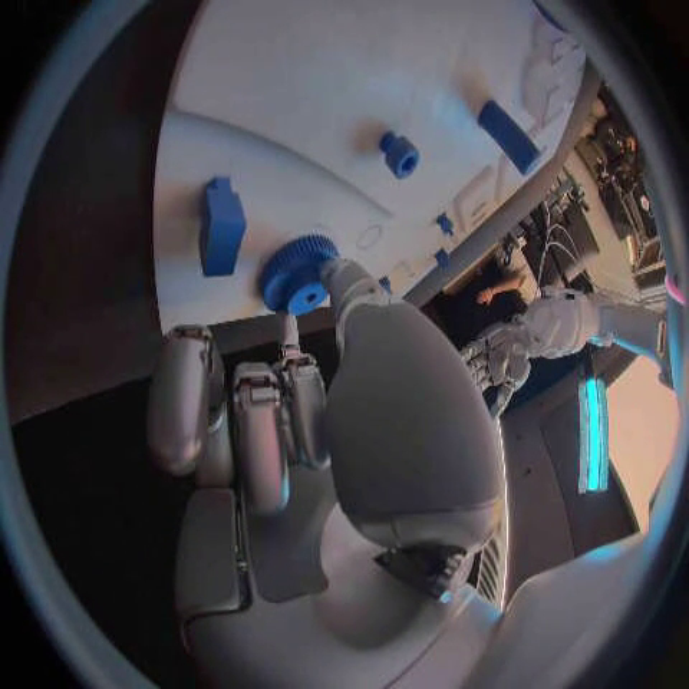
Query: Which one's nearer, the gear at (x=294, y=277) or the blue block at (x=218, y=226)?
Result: The blue block
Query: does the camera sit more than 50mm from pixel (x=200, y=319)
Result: Yes
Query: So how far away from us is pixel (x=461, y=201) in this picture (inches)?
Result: 6.3in
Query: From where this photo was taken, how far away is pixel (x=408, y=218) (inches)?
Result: 6.1in
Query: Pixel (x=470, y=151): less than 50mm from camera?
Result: No
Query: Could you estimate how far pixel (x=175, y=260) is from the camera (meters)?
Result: 0.074m
